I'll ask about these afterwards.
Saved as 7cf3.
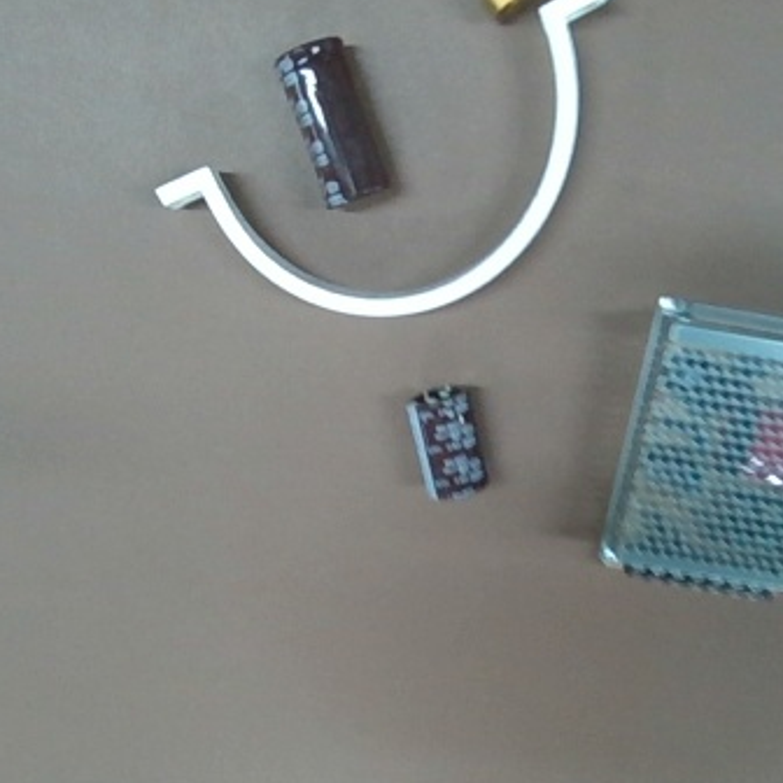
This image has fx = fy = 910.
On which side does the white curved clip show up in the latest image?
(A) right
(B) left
(A) right
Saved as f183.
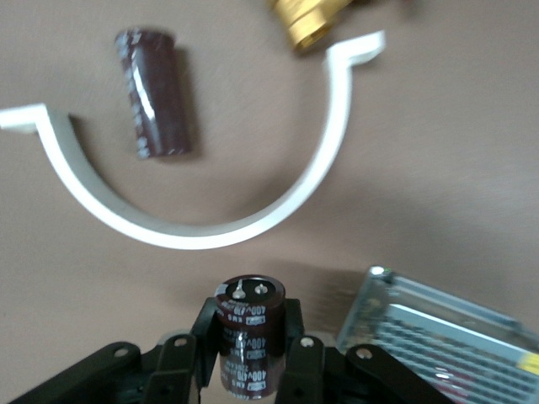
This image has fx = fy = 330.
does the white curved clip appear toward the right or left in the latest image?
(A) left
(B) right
(A) left
